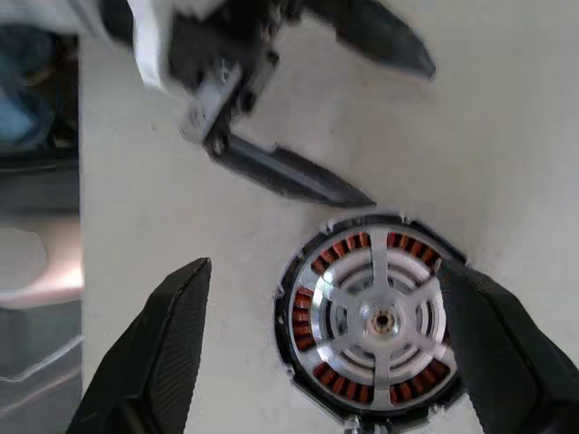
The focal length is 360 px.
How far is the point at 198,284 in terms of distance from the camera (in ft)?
0.302

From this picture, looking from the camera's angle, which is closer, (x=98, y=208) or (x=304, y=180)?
(x=304, y=180)

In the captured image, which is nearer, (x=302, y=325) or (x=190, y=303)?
(x=190, y=303)

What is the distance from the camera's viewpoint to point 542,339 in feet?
0.229

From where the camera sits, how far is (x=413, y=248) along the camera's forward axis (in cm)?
14.8

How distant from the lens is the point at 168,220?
0.198 m

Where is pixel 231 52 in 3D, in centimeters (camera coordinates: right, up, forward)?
(-2.2, 6.1, 13.3)

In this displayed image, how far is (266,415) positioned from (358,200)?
4.14 inches

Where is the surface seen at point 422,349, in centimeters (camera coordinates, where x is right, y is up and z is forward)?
(5.1, -5.0, 13.7)

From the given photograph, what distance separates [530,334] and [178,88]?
0.134 m

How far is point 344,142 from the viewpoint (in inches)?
7.71

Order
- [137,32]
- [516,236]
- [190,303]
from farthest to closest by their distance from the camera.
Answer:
[516,236] > [137,32] > [190,303]

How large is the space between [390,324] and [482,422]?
0.064 meters

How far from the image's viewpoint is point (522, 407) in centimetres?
6.5

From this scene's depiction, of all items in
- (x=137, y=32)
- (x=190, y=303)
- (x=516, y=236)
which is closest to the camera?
(x=190, y=303)

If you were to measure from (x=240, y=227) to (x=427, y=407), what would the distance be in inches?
4.59

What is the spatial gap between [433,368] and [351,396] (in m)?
0.033

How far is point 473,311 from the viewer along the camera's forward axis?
0.274ft

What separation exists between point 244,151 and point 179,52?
4.3cm

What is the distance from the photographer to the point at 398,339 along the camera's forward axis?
13.9 cm

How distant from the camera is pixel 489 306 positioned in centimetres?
7.8

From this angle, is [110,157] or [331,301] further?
[110,157]

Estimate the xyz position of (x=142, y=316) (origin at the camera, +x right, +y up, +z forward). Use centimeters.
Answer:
(-3.1, -2.1, 7.5)
